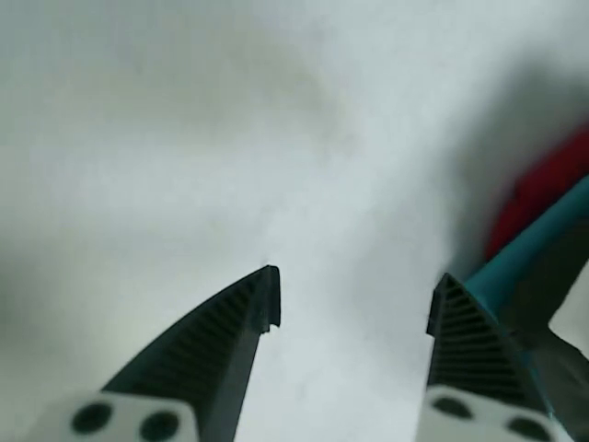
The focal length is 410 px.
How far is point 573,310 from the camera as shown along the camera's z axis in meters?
0.138

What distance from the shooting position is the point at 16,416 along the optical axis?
179mm

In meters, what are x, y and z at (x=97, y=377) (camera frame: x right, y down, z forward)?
(-0.091, 0.068, 0.183)

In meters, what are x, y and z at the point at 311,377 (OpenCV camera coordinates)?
(0.003, 0.075, 0.201)

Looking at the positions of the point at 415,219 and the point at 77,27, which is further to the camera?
the point at 415,219

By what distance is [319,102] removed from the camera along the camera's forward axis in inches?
7.09

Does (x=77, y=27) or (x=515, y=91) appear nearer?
(x=77, y=27)

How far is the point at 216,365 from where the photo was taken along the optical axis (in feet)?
0.296

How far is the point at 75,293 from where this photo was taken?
0.577 ft

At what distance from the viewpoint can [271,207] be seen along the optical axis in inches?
7.25

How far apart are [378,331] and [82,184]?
14.8 cm

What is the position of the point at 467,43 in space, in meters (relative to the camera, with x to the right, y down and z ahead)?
(0.073, -0.079, 0.186)

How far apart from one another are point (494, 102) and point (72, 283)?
0.203m

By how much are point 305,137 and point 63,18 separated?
104mm

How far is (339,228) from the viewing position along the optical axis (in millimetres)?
191

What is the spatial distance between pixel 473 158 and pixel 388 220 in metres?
0.049

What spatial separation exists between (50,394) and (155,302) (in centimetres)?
6.0

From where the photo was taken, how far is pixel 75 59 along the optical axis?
0.530 ft

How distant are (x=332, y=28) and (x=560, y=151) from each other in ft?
0.397

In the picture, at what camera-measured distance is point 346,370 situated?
204 mm
